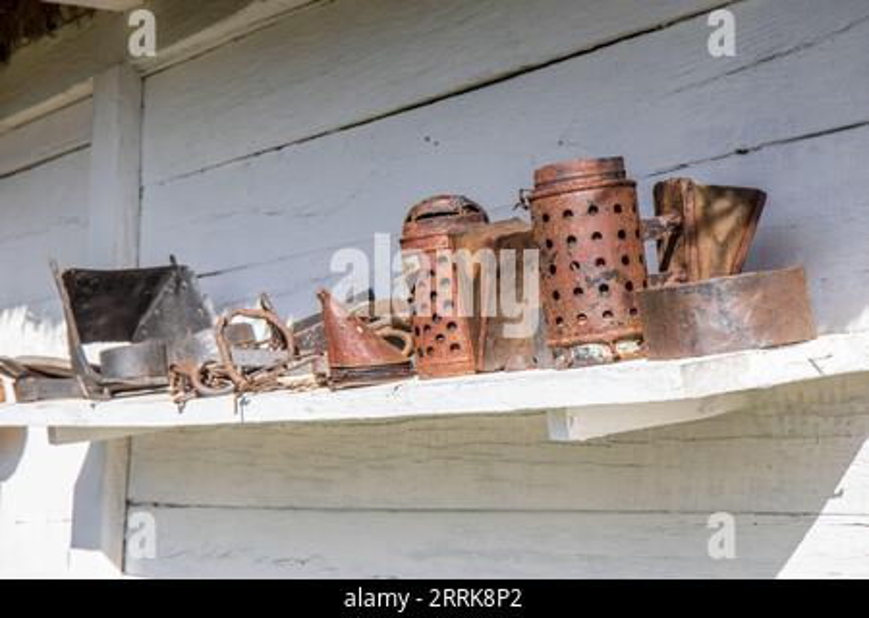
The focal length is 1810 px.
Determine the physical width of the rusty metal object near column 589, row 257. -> The physical width of the rusty metal object near column 589, row 257 comes out to 0.3 ft.
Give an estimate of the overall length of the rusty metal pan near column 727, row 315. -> At its longest, the rusty metal pan near column 727, row 315 measures roughly 0.5 ft.
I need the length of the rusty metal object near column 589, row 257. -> From one end to the other, the rusty metal object near column 589, row 257 is roughly 0.6 ft.
